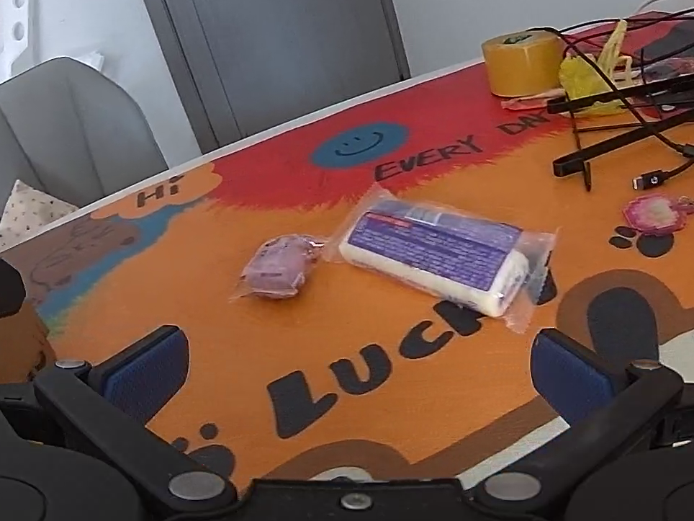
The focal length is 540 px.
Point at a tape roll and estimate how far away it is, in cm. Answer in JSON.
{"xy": [522, 60], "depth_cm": 49.5}
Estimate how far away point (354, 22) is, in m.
2.013
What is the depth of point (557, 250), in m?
0.305
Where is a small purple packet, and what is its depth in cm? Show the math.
Position in the image: (281, 267)
Endpoints: (261, 297), (297, 234)
Span in the image = √((297 − 261)² + (297 − 234)²) = 73 px
True span ≈ 4.7 cm
Depth = focal length × true span ÷ span in the image = 540 × 4.7 ÷ 73 = 34.8 cm
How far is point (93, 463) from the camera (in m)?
0.056
